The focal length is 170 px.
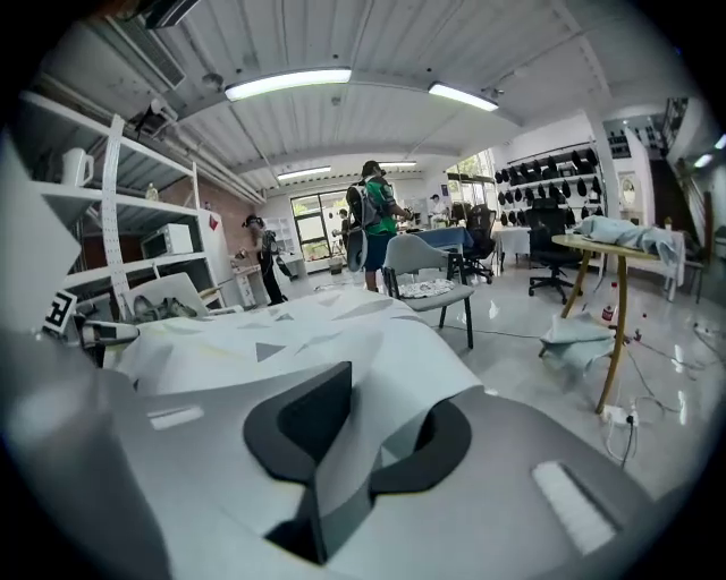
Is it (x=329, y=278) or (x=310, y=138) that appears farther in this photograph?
(x=329, y=278)

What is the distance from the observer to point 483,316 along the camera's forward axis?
135.6cm

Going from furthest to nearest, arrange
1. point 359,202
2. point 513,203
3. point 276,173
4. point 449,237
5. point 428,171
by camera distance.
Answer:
point 428,171 → point 276,173 → point 513,203 → point 449,237 → point 359,202

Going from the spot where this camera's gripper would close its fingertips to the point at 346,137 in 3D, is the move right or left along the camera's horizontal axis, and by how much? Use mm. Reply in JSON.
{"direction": "left", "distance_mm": 301}

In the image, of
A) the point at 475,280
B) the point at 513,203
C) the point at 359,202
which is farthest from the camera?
the point at 513,203

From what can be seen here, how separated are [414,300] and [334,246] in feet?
14.502

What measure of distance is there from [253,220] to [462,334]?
3.010m

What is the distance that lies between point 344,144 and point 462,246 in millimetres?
3153

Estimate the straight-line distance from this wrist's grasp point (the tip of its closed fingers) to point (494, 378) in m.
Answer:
1.120

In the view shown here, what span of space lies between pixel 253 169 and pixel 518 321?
473.5 centimetres

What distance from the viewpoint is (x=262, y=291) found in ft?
9.528

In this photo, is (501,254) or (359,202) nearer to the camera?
(359,202)

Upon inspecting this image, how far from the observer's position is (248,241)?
3772mm

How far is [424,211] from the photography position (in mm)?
5195

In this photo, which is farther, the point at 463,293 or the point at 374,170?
the point at 374,170

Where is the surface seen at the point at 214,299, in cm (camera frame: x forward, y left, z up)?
(134.8, 141.5, -15.0)

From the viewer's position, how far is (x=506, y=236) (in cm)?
216.5

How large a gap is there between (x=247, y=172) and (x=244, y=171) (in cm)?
10.5

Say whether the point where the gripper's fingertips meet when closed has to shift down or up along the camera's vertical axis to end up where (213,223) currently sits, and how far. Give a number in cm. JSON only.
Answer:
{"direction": "up", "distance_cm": 73.8}

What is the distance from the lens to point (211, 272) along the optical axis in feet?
4.457

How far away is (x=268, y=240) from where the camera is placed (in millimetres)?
2454

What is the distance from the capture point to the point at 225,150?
6.607 feet

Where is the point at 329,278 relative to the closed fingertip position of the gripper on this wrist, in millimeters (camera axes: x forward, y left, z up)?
(4093, 804, 203)

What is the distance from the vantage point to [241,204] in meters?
3.572

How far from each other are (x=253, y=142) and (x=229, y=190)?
1.408 m

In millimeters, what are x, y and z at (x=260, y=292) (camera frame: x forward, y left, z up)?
(2867, 1863, -160)

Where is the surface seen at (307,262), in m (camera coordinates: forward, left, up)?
(5.042, 1.645, 0.665)
